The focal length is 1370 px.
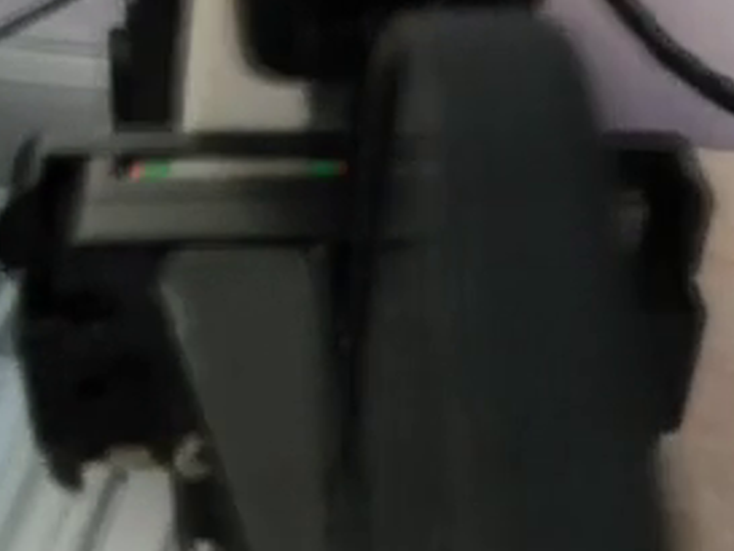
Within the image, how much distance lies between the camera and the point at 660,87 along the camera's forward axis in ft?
2.64

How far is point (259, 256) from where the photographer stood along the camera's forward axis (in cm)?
17.2

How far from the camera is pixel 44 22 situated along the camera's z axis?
829mm

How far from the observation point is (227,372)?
165 mm

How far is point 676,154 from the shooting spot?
196 mm

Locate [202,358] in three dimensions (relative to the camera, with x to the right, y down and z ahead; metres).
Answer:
(-0.020, 0.010, 0.167)

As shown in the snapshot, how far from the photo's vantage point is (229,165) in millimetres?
189

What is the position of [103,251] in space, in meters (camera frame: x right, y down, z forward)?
(-0.034, -0.003, 0.175)

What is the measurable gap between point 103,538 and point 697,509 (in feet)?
0.75

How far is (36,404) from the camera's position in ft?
0.66

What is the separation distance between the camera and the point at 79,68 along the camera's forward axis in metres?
0.81

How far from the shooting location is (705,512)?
0.53 m

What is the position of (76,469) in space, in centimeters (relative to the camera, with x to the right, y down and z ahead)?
(-4.7, 3.1, 21.9)
